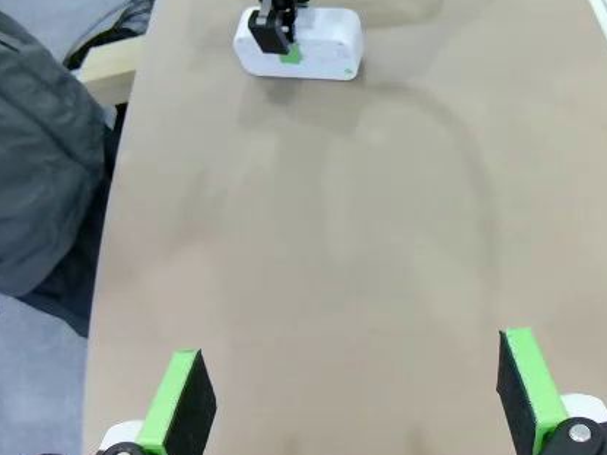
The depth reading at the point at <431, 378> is 43.3 centimetres.
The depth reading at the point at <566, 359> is 41.3 centimetres.
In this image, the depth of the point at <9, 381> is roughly 154.2 centimetres.
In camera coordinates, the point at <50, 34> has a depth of 223.9 centimetres.
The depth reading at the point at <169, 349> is 48.9 centimetres.
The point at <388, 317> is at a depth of 46.3 centimetres.
